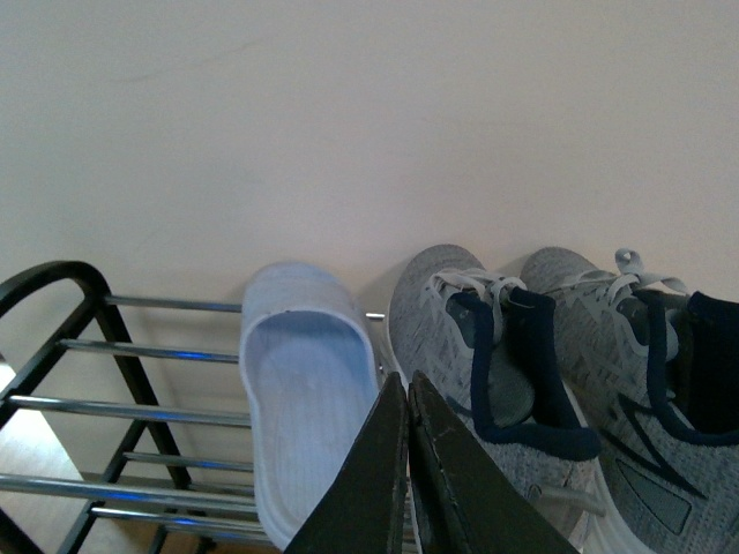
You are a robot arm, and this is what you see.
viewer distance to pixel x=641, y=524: 20.2 centimeters
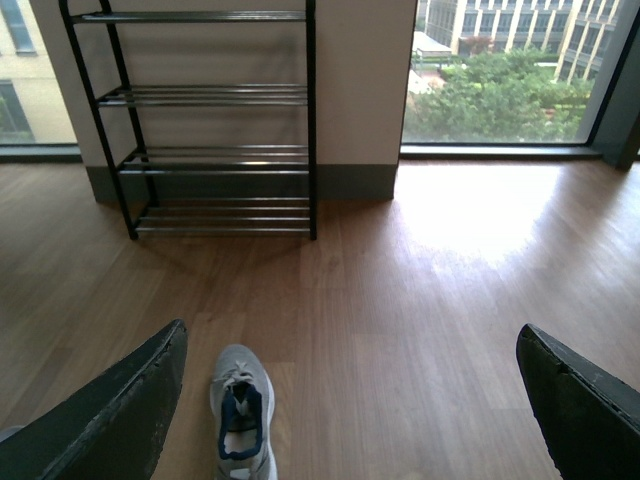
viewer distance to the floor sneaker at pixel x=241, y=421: 56.9 centimeters
